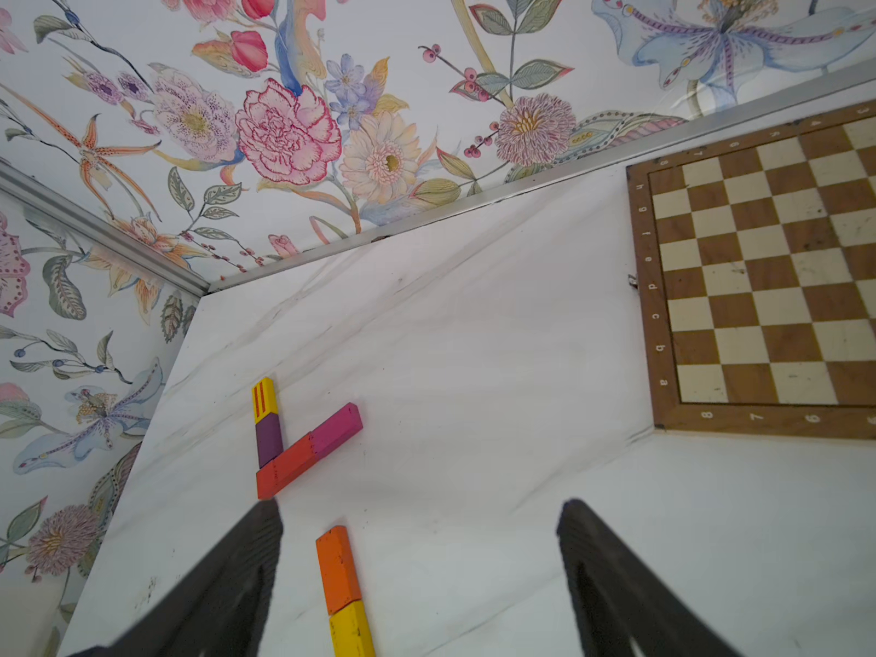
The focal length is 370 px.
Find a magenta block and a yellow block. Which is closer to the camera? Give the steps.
Magenta block: pixel (343, 425), depth ≈ 40.5 cm
Yellow block: pixel (350, 630), depth ≈ 30.6 cm
Compare the depths: 30.6 < 40.5
Answer: yellow block
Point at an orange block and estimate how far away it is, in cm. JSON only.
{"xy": [343, 594], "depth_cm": 32.2}
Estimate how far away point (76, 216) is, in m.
0.622
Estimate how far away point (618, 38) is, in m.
0.352
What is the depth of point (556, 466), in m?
0.296
